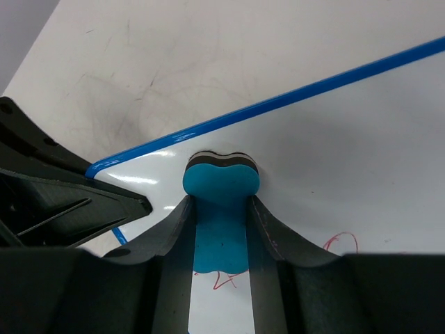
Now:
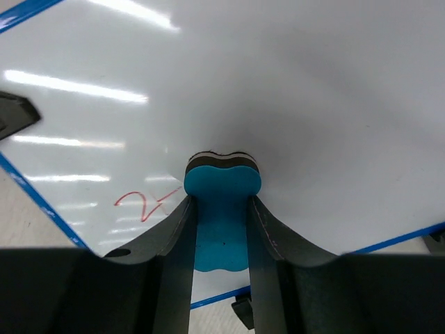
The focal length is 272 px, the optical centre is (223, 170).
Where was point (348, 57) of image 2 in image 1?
[403, 189]
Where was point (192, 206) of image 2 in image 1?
on the gripper
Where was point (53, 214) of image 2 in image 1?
hidden
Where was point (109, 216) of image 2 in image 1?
hidden
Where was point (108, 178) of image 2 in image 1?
hidden
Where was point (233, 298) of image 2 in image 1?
out of view
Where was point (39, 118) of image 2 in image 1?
moved
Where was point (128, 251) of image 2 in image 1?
on the gripper
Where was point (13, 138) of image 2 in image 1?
moved
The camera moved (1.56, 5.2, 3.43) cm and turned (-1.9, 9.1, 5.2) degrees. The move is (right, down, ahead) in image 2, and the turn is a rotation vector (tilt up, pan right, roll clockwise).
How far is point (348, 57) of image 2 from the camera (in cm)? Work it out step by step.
Same point in image 1: (403, 189)
Lens distortion: small
With the camera's turn undone = (403, 189) rotated by (1.9, -9.1, -5.2) degrees = (347, 166)
Disparity in y = 166 - 57 = 109 px
Pixels from centre = 166 - 170 = -4 px
Depth = (focal length · move down - pixels from centre · move ahead) / disparity = (272 · 5.2 - (-4) · 3.43) / 109 = (1414.4 - (-13.72)) / 109 = 1428.12 / 109 = 13.1 cm
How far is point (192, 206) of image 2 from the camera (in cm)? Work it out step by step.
Same point in image 1: it moves with the camera, so can't triangulate
Depth by eye ≈ 12.3 cm
